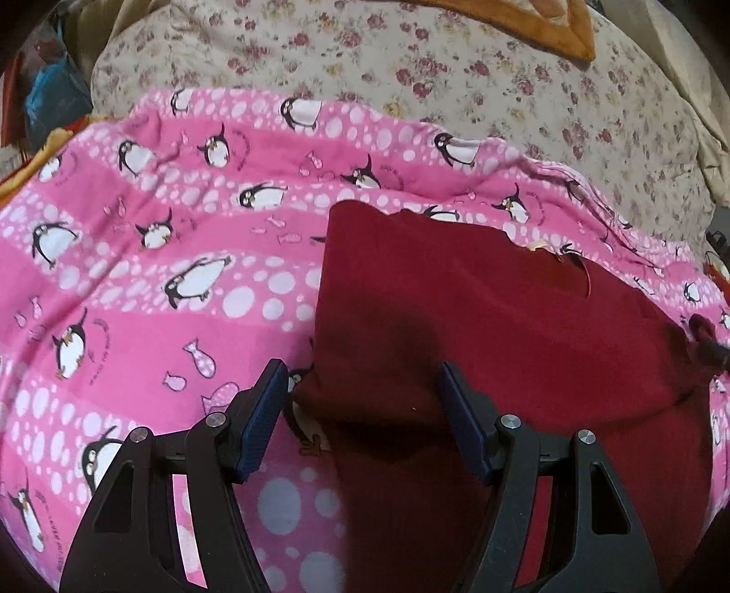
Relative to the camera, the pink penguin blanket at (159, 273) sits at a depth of 18.2cm.
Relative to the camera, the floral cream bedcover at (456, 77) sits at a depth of 26.5cm.
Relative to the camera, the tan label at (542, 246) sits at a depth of 24.8cm.
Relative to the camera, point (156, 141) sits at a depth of 24.5cm.
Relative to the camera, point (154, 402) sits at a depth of 10.4cm.
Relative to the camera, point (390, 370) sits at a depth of 11.4cm.
